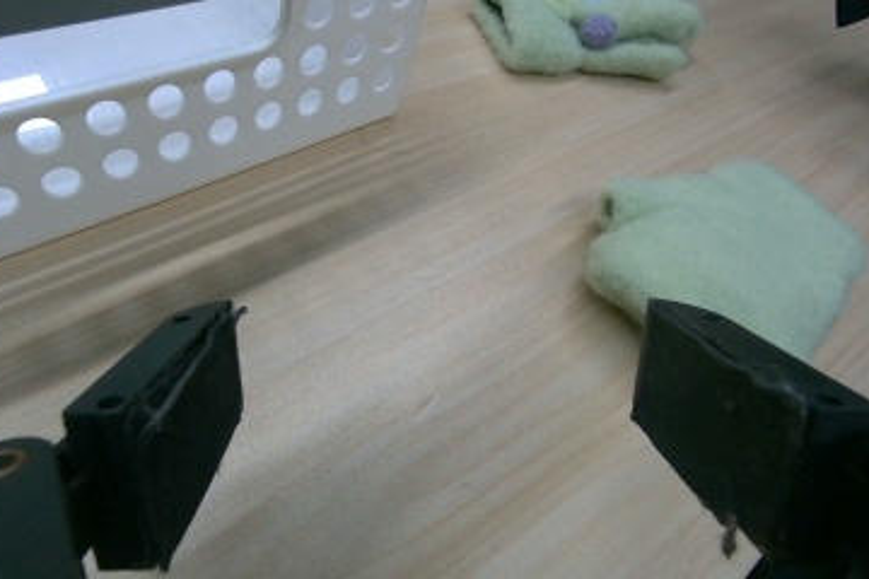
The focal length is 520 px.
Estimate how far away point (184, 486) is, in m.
0.072
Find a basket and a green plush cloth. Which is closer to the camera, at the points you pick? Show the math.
Basket: at (35, 150), depth ≈ 11.8 cm
Green plush cloth: at (722, 242), depth ≈ 16.2 cm
Depths: 11.8 < 16.2
Closer to the camera: basket
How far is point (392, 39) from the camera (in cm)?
16.8
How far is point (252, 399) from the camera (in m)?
0.129
